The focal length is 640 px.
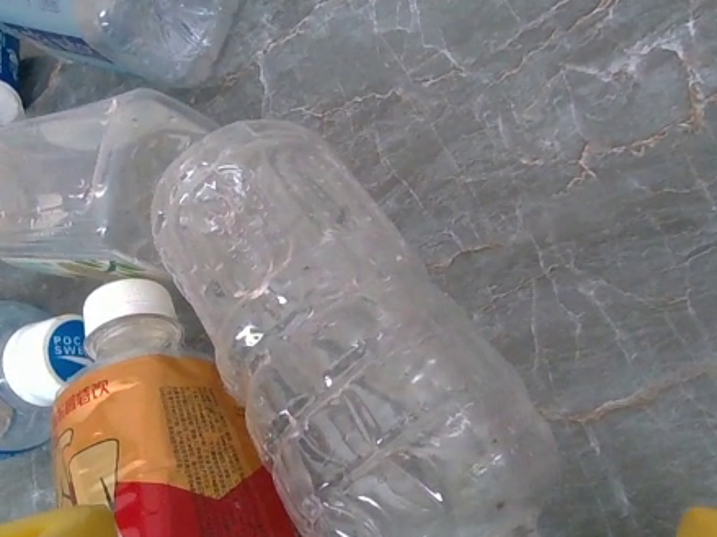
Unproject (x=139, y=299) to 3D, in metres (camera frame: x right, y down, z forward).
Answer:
(-0.073, 0.011, 0.216)

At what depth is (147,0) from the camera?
9.86 inches

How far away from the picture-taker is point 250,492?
17.6cm

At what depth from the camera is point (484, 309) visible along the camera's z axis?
18.4 cm

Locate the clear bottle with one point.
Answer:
(358, 386)

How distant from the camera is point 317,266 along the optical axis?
155 mm

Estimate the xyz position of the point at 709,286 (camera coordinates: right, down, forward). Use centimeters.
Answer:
(8.6, 0.4, 15.2)

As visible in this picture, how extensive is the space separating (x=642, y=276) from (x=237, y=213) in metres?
0.108

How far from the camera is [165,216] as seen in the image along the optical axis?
18.7 centimetres

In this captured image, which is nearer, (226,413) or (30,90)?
(226,413)

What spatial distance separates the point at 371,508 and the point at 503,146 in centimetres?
11.4

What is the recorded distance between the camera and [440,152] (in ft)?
0.677

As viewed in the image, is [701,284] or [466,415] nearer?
[466,415]

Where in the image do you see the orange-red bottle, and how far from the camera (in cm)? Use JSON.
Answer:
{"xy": [185, 532], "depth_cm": 15.9}

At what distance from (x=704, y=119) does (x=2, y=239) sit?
235mm

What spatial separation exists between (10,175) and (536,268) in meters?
0.189

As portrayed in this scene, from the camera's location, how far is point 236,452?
18.2cm

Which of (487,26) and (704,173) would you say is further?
(487,26)

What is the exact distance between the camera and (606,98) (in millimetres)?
179
